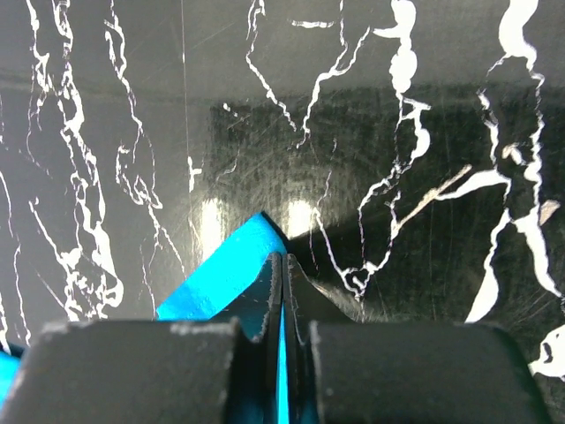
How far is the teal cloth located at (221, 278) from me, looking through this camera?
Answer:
16.4 centimeters
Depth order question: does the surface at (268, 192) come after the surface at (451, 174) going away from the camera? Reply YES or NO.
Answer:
YES
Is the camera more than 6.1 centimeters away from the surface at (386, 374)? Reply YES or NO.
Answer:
NO
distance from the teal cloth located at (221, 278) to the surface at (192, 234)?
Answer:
2.6 centimeters
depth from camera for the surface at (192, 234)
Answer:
17.1 centimeters
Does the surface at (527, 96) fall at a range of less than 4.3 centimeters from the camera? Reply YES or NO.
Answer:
NO
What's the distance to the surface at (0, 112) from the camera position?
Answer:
21.2 centimeters
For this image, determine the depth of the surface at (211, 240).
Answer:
16.7 centimeters
